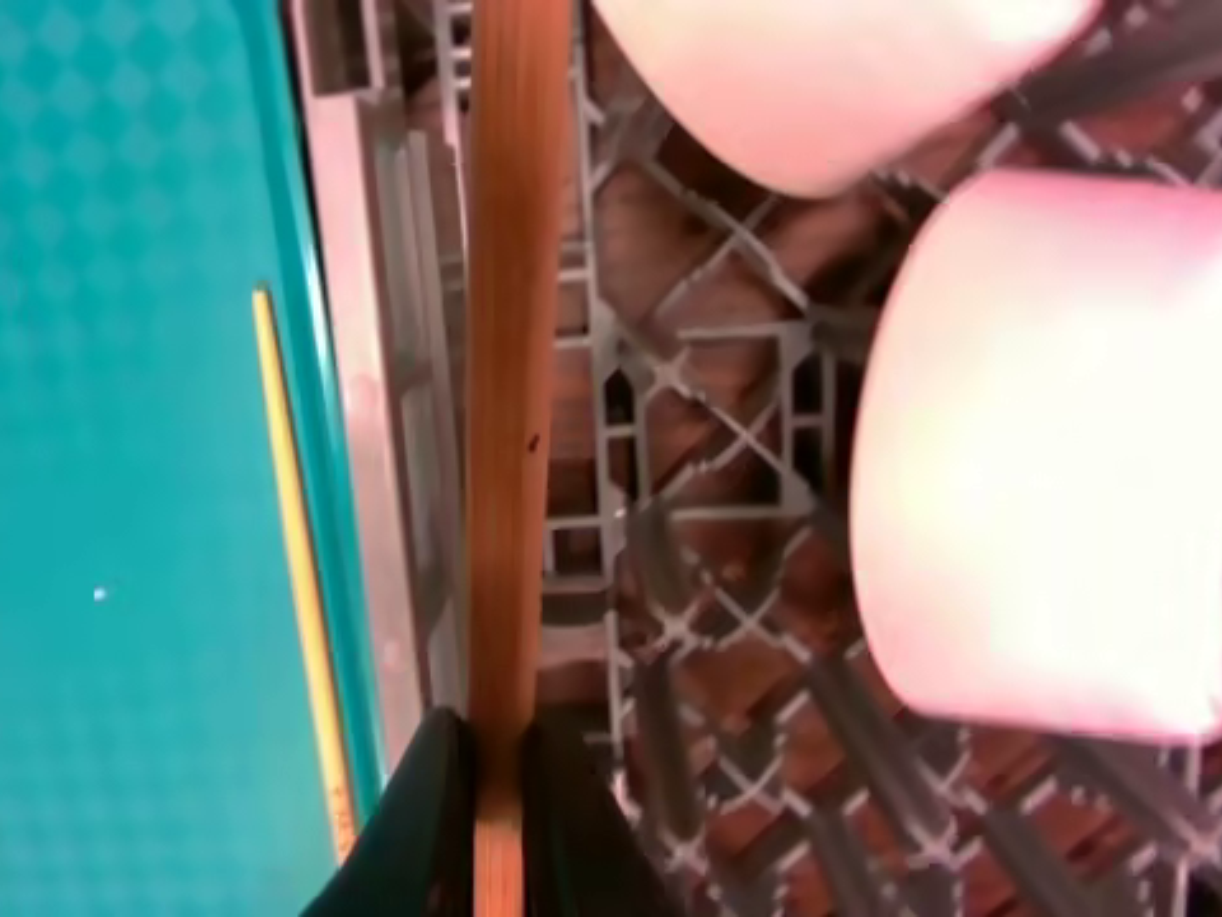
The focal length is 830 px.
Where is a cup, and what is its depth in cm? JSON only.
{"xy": [1075, 459], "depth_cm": 13.3}
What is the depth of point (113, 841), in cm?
30.5
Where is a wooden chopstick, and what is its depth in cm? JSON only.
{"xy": [515, 383], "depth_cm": 7.8}
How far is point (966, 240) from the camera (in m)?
0.147
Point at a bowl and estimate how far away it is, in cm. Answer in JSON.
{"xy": [836, 75], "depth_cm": 13.6}
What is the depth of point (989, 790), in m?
0.253
